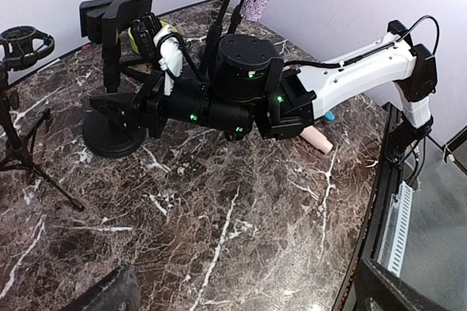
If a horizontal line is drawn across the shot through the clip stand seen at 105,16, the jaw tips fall below it.
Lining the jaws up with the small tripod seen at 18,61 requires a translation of 0.255 m left and 0.080 m up.
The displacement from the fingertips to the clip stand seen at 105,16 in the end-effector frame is 0.139 m left, 0.109 m up and 0.189 m forward.
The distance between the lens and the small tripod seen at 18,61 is 0.217 m.
